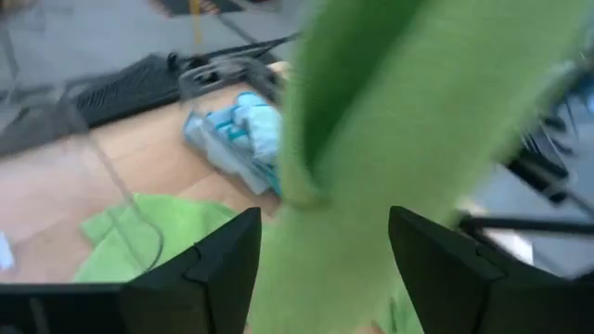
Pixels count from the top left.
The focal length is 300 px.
> Quick one: depth of the surface at column 208, row 22 in inches? Answer in JSON.
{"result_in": 105.5}
> Depth to the surface at column 424, row 142, please. I need it in inches. Answer in JSON.
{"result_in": 5.5}
> please estimate depth for the surface at column 398, row 131
I need it in inches. Answer in JSON.
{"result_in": 5.5}
> hey which is further back, the surface at column 463, row 151 or the surface at column 499, row 242
Answer in JSON.
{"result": "surface at column 499, row 242"}
> What's the camera's distance to the surface at column 25, row 130 in inches? Answer in JSON.
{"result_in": 14.1}
> the depth at the surface at column 475, row 98 in inches? Answer in JSON.
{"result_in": 5.3}
> What is the distance between the surface at column 398, row 131 and the surface at column 499, row 242, measured point to point in inches? Answer in JSON.
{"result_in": 24.2}
